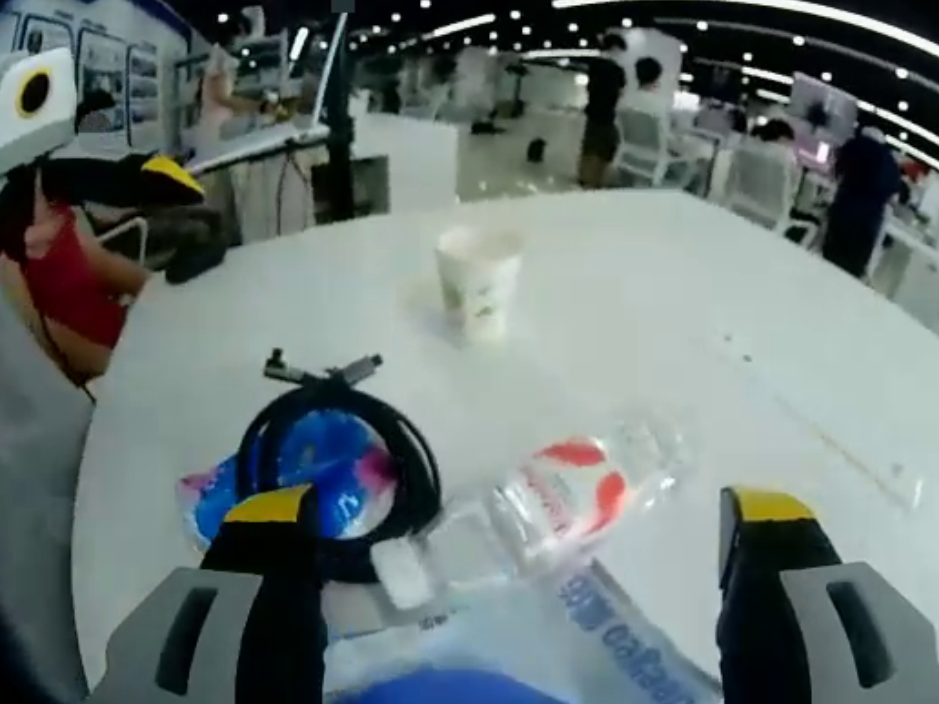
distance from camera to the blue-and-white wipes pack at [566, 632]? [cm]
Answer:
13.1 centimetres.
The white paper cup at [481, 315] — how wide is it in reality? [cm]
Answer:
5.7 centimetres
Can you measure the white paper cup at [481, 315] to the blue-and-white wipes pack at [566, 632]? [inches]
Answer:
I get 8.9 inches.
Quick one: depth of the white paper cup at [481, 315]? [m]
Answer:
About 0.299 metres from the camera.
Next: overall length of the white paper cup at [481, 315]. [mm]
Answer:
Roughly 95 millimetres.
